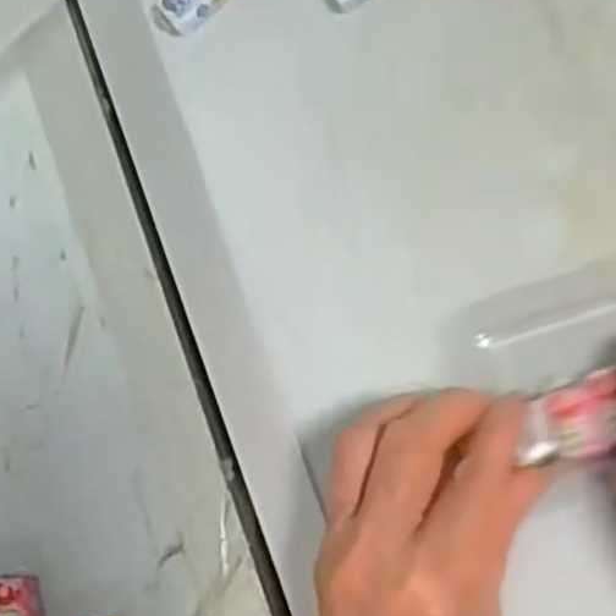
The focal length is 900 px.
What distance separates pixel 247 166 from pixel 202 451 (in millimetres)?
110

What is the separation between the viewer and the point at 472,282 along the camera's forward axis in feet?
1.066

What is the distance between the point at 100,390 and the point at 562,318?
0.181 metres

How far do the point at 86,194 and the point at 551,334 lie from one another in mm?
193

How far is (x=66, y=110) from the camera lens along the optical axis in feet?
1.265

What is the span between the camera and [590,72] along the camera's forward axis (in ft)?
1.090

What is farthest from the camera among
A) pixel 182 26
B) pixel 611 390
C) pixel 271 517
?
pixel 182 26

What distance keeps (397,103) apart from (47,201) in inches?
5.83

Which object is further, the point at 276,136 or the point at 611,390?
the point at 276,136

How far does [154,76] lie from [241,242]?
7.7 cm

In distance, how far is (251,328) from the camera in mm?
346

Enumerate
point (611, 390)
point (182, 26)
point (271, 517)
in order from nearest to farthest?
point (611, 390) → point (271, 517) → point (182, 26)

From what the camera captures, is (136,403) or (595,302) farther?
(136,403)

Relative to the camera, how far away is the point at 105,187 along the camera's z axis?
0.375m

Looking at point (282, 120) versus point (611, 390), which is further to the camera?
point (282, 120)

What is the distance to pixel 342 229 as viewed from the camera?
0.342 metres

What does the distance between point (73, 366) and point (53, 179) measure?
0.253ft

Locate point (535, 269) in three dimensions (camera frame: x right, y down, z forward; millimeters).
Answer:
(81, -13, 320)

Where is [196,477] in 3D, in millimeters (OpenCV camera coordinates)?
(-43, 66, 347)

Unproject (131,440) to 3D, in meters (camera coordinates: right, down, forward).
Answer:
(-0.069, 0.053, 0.355)

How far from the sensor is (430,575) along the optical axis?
25.7 cm

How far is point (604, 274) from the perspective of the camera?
1.036ft

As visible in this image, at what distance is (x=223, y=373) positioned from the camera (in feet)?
1.139
